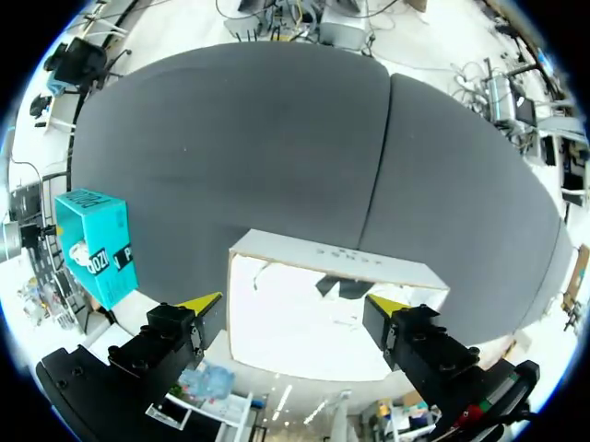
Prompt: What's the range from the camera to the spot at x=288, y=188 (cm)? Roughly is fine. Leave out the unit.
Response: 34

Prompt: If I'm looking through this camera, how far away is the spot at x=349, y=215 (cm)? Roughly is fine. Leave out the unit.
Response: 34

Prompt: Estimate depth: the spot at x=336, y=103. Measure in cm. Roughly is fine. Leave out the unit.
Response: 29

